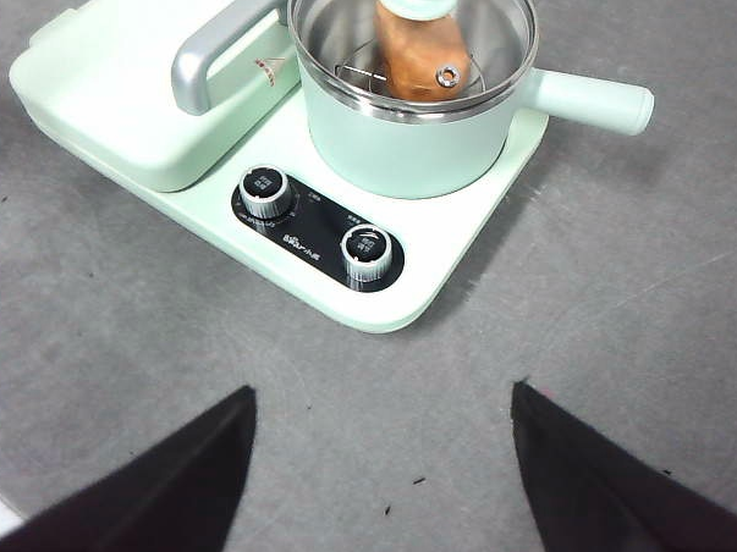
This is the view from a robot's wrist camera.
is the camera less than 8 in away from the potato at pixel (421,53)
No
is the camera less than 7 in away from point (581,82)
No
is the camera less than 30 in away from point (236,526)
Yes
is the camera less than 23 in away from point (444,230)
Yes
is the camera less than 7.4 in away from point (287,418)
No
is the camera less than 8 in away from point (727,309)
No
